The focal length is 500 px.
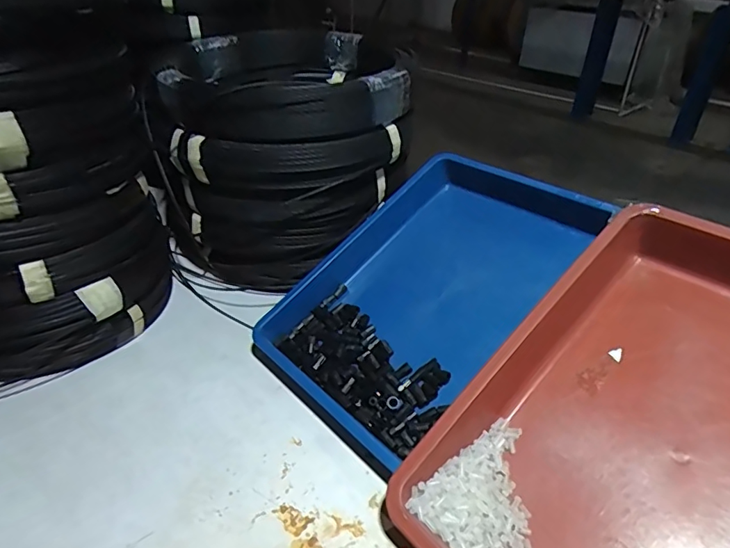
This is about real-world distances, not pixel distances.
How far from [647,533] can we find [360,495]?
0.202m

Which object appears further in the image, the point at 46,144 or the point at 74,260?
the point at 74,260

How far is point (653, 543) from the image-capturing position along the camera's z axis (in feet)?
1.091

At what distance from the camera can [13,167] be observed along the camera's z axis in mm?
379

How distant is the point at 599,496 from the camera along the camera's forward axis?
36.0 cm

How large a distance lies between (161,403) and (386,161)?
342mm

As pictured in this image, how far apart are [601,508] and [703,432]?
95mm

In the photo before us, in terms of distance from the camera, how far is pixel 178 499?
386 mm

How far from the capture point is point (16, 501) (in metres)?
0.381

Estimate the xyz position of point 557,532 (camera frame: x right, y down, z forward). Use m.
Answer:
(0.136, 0.183, 0.353)

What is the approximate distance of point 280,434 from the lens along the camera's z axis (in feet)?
1.444

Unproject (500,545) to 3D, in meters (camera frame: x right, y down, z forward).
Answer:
(0.095, 0.190, 0.349)

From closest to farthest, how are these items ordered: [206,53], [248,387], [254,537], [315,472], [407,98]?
[254,537] → [315,472] → [248,387] → [407,98] → [206,53]

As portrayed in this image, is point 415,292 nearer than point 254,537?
No

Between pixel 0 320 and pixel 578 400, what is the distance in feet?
1.623

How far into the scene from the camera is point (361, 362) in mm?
484

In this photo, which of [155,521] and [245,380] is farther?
[245,380]

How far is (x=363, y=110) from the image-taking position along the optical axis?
1.686ft

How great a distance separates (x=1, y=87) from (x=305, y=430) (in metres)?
0.355

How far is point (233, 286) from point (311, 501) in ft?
1.007

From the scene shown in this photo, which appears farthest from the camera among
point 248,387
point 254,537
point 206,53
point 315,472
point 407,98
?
point 206,53

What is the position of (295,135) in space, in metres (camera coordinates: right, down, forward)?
(-0.070, -0.138, 0.499)

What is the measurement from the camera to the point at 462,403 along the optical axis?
37.7 centimetres
